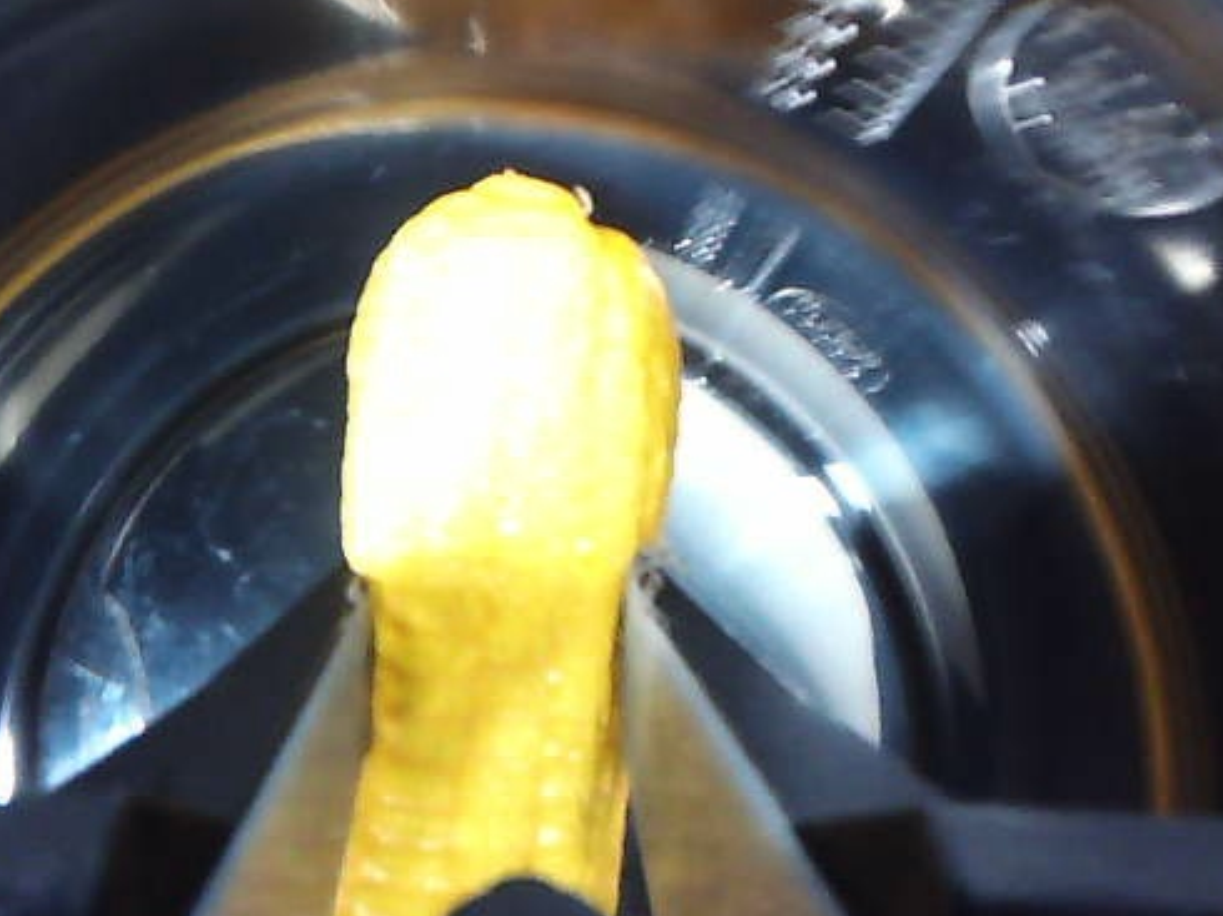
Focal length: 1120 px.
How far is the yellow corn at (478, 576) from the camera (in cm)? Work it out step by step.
Actual span ≈ 2.9 cm
Edges: (356, 571), (623, 582)
Span in pixels = √((623 − 356)² + (582 − 571)²) = 267 px
Depth = focal length × actual span / span in pixels = 1120 × 2.9 / 267 = 12.2 cm
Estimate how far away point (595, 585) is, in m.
0.122
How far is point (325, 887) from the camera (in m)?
0.110
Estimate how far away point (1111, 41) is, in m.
0.104
